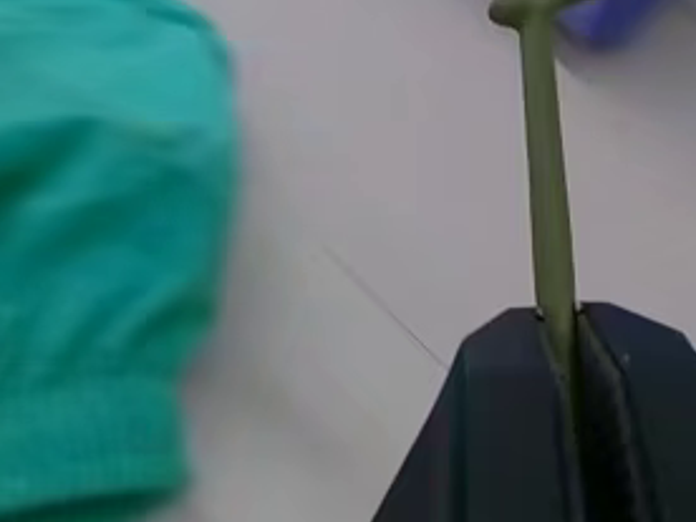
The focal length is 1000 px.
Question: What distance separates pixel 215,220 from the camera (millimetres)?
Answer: 254

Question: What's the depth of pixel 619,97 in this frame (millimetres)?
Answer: 478

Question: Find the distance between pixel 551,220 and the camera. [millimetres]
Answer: 105

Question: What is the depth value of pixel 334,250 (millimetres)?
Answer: 308

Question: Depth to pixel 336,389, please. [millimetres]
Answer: 269

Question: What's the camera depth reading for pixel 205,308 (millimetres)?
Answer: 249

